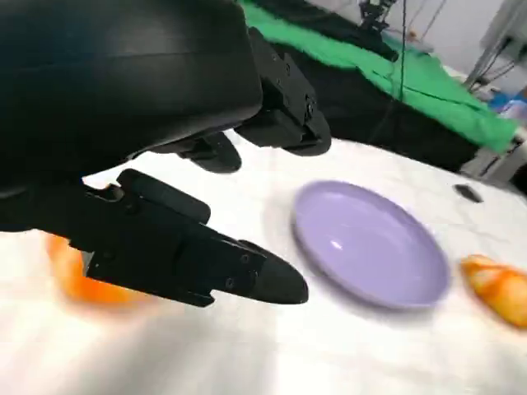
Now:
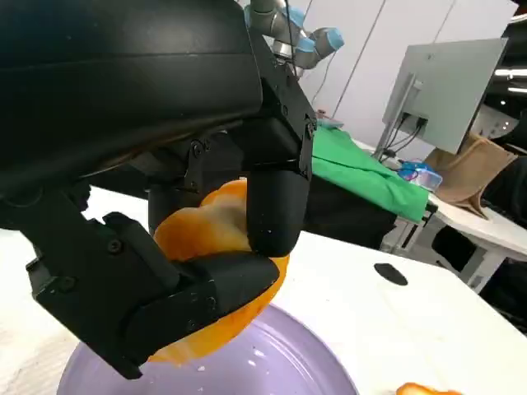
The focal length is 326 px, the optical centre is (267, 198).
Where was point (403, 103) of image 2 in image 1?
[508, 26]
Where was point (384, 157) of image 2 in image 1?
[476, 86]
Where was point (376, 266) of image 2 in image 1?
[455, 186]
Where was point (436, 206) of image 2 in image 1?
[522, 140]
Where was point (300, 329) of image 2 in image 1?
[404, 215]
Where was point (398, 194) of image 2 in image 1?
[485, 127]
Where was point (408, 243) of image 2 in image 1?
[487, 172]
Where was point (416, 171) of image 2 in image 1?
[509, 103]
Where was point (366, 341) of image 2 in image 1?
[445, 233]
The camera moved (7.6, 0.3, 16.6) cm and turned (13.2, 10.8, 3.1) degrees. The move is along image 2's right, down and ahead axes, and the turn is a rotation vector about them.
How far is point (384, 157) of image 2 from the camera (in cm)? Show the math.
In image 1: (476, 86)
Lens distortion: small
Without the rotation = (476, 86) rotated by (-13.2, -10.8, -3.1) degrees = (387, 163)
Shift in y = 163 - 157 = 6 px, too small to triangulate
Depth by eye ≈ 139.3 cm
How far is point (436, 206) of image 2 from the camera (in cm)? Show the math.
In image 1: (522, 140)
Lens distortion: small
Without the rotation = (522, 140) rotated by (-13.2, -10.8, -3.1) degrees = (430, 208)
Shift in x = 430 - 436 = -6 px, too small to triangulate
Depth by eye ≈ 79.8 cm
